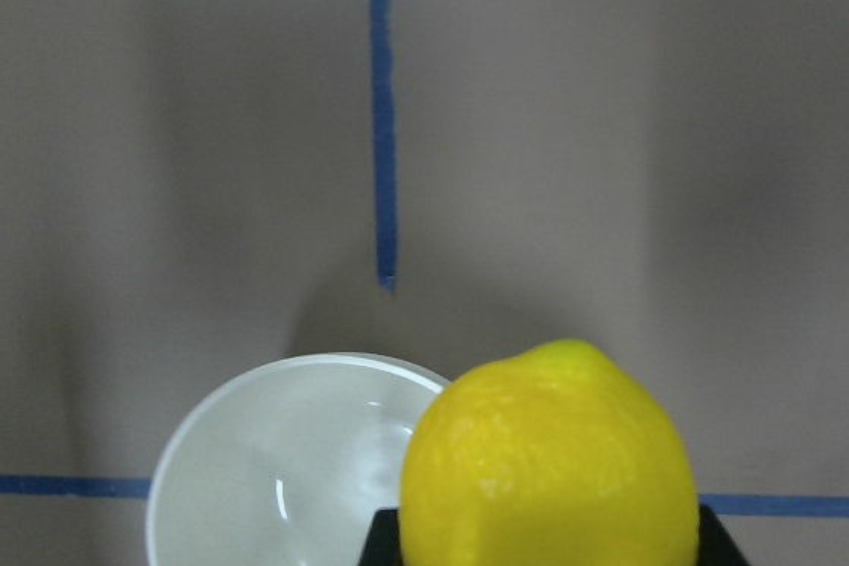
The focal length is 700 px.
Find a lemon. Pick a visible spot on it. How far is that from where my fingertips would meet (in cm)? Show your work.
Where the fingertips would meet: at (542, 547), depth ~ 16.0 cm
Lemon: at (549, 515), depth ~ 13.3 cm
Forward = object depth - fingertip depth = 13.3 - 16.0 = -2.7 cm
Right of the fingertips ~ -0.1 cm
Down from the fingertips ~ -1.6 cm
Total distance = sqrt(forward**2 + right**2 + down**2) = sqrt((-2.7)**2 + (-0.1)**2 + (-1.6)**2) = 3.1 cm
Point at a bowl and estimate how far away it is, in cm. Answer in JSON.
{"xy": [271, 478], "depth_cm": 31.7}
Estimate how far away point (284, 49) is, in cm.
30.6
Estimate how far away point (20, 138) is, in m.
0.320
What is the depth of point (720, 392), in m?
0.313
